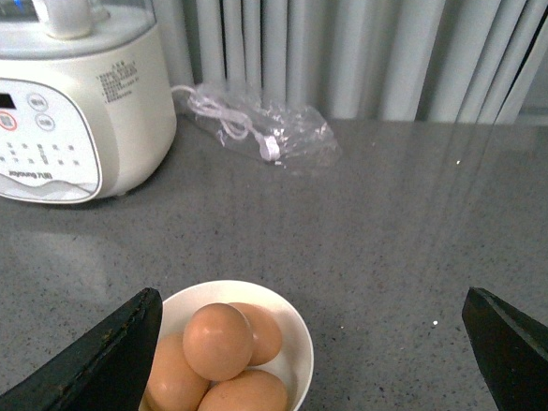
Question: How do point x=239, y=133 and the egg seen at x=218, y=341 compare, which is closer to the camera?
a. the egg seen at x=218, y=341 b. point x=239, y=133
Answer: a. the egg seen at x=218, y=341

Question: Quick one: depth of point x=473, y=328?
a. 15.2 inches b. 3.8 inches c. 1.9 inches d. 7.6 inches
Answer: b. 3.8 inches

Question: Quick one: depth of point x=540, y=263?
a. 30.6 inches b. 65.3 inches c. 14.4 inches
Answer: c. 14.4 inches

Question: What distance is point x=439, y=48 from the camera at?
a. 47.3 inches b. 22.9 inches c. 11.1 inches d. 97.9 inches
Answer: b. 22.9 inches

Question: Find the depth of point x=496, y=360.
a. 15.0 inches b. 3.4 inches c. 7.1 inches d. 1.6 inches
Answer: b. 3.4 inches

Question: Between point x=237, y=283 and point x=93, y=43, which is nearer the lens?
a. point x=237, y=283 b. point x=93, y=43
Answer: a. point x=237, y=283

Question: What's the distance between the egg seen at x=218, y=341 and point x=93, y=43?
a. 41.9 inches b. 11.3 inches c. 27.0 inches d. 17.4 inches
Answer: b. 11.3 inches

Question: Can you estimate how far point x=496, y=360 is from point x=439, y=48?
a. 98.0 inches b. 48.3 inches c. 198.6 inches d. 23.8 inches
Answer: d. 23.8 inches

